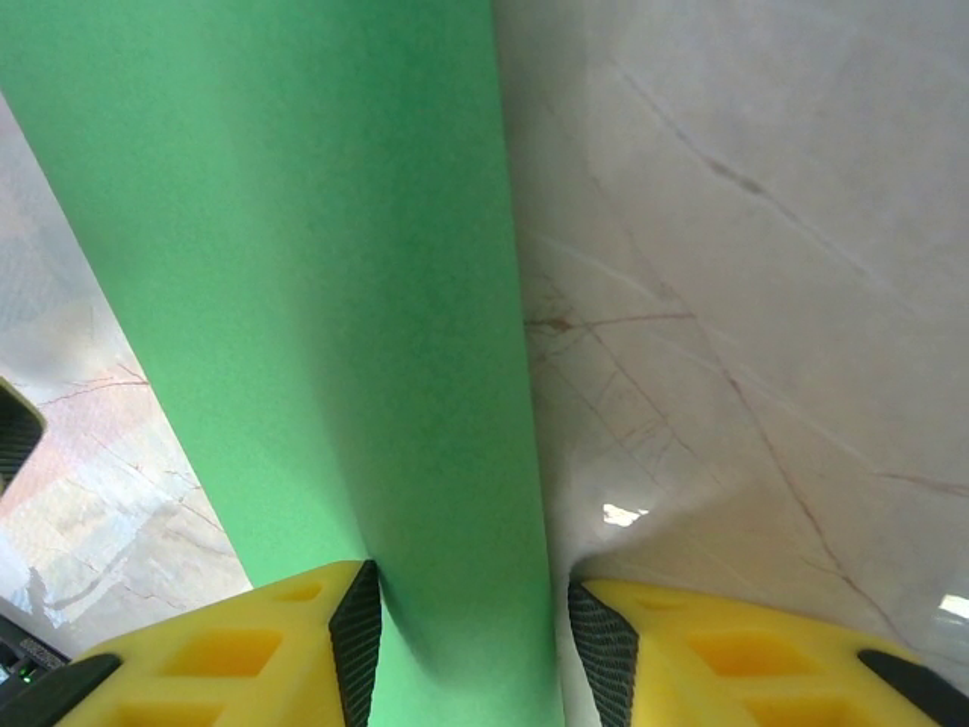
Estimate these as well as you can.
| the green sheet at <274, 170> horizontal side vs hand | Left. |
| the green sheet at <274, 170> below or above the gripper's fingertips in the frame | Above. |
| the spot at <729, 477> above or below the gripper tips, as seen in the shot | Above. |
